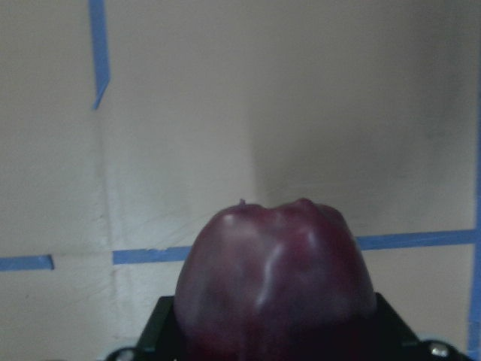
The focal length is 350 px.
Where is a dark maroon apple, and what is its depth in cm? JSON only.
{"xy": [274, 286], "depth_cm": 13.1}
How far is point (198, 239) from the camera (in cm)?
15.4
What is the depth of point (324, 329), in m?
0.130
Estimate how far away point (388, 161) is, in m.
0.227
